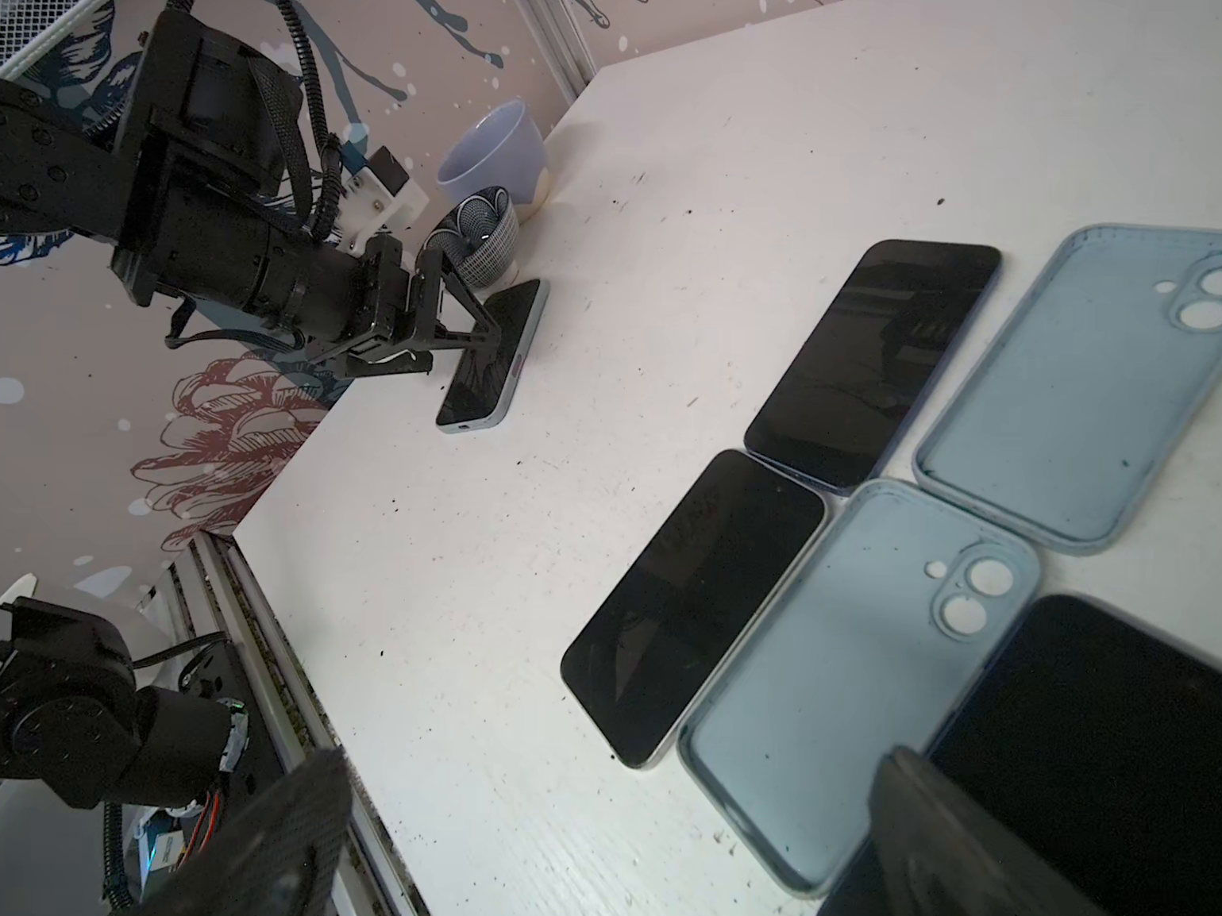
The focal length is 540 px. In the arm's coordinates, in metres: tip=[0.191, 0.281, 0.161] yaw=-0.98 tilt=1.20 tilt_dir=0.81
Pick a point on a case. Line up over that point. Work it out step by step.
Case: pixel (1057, 431)
Going straight down, the gripper lands at: (806, 847)
Gap right in the image ≈ 0.135 m
Gap up in the image ≈ 0.129 m
Image right, in the arm's axes = (cos(yaw), sin(yaw)) = (cos(-0.98), sin(-0.98)) = (0.557, -0.830)
Image up, in the arm's axes = (-sin(yaw), cos(yaw)) = (0.830, 0.557)
Move = gap right × image right + gap up × image up = 0.135 × (0.557, -0.830) + 0.129 × (0.830, 0.557) = (0.182, -0.040) m
New position = tip + move = (0.191, 0.281) + (0.182, -0.040) = (0.373, 0.241) m
Distance to move = √(0.182² + (-0.040)²) = 0.186 m
Lined up before the move (within 0.02 m)? 0.186 ≥ 0.02, so no
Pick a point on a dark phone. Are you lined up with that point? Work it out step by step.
Dark phone: pixel (846, 394)
Going straight down, the gripper lands at: (806, 847)
Gap right in the image ≈ 0.065 m
Gap up in the image ≈ 0.179 m
Image right, in the arm's axes = (cos(yaw), sin(yaw)) = (cos(-0.98), sin(-0.98)) = (0.557, -0.830)
Image up, in the arm's axes = (-sin(yaw), cos(yaw)) = (0.830, 0.557)
Move = gap right × image right + gap up × image up = 0.065 × (0.557, -0.830) + 0.179 × (0.830, 0.557) = (0.185, 0.046) m
New position = tip + move = (0.191, 0.281) + (0.185, 0.046) = (0.376, 0.327) m
Distance to move = √(0.185² + 0.046²) = 0.191 m
Lined up (within 0.02 m)? 0.191 ≥ 0.02, so no
